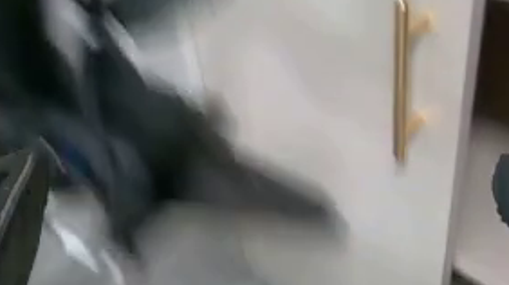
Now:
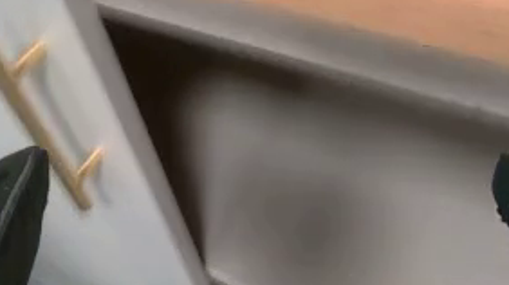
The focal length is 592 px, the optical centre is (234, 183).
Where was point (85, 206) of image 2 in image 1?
[402, 162]
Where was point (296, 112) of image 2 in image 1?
out of view
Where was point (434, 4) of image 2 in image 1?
out of view
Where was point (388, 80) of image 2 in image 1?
out of view
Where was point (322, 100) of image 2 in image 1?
out of view
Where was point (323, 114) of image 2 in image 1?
out of view
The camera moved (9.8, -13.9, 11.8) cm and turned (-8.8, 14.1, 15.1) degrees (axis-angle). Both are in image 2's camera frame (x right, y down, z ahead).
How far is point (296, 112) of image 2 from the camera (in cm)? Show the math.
Match in image 1: out of view, so can't triangulate
Depth ≈ 59.4 cm
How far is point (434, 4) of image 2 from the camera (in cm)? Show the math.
Match in image 1: out of view, so can't triangulate
Depth ≈ 14.1 cm
